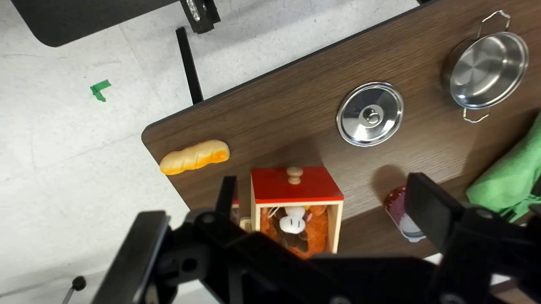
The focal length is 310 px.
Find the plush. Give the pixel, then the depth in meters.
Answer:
[293,223], 0.419 meters

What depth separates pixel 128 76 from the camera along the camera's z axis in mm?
1106

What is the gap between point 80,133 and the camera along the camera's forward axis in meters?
1.194

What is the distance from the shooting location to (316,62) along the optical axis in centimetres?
41.1

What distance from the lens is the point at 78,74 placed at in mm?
1084

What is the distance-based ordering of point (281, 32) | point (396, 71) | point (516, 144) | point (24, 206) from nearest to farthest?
point (396, 71), point (516, 144), point (281, 32), point (24, 206)

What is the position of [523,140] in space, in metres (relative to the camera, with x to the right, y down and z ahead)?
(0.368, -0.017, 0.452)

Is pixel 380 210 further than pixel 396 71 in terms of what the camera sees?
Yes

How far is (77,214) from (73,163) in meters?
0.266

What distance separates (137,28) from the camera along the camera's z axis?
1030mm

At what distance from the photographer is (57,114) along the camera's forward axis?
1.146 metres

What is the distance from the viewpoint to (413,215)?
0.155 meters

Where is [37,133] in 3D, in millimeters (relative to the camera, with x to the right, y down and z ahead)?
(-878, -74, 1172)

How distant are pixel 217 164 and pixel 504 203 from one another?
44.9 cm

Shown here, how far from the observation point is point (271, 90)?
42.5 cm

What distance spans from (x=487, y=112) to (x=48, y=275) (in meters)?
1.900

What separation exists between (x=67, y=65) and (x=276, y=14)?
0.732 m

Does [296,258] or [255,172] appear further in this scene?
[255,172]
